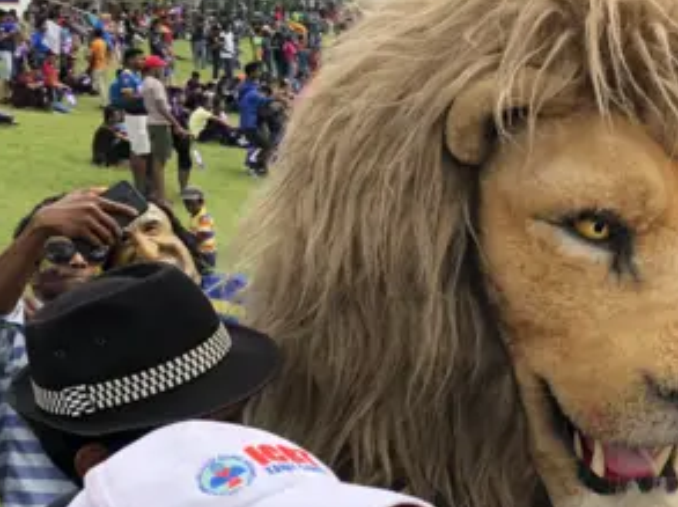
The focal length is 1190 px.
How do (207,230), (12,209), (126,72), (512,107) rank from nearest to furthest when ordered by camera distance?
(512,107) → (207,230) → (12,209) → (126,72)

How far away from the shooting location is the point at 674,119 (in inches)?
67.1

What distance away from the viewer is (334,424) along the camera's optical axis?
193 centimetres

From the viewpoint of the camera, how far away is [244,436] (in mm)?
1408

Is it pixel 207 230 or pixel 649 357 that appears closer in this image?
pixel 649 357

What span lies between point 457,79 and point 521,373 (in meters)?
0.45

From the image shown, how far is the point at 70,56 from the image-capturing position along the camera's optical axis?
20886 millimetres

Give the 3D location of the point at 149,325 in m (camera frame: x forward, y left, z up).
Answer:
(2.26, 0.34, -0.13)

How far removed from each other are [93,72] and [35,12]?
4.05 m

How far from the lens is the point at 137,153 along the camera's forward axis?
1179cm

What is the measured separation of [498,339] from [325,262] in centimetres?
30

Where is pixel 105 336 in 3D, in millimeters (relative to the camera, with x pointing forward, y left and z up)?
(2233, 416, -150)

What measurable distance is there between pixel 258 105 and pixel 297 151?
13424 mm

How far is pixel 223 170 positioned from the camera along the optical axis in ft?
47.6

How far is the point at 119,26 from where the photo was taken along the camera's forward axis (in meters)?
26.8

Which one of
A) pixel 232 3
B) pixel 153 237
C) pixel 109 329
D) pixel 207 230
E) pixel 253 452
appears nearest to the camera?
pixel 253 452

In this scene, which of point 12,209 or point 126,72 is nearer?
point 12,209

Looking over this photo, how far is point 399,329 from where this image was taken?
1.82 metres

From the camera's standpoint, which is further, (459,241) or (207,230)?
(207,230)

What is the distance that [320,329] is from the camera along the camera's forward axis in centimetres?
192

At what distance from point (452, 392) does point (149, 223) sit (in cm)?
218

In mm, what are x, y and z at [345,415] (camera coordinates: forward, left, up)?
(1912, -13, -256)

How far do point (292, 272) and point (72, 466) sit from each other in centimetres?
71
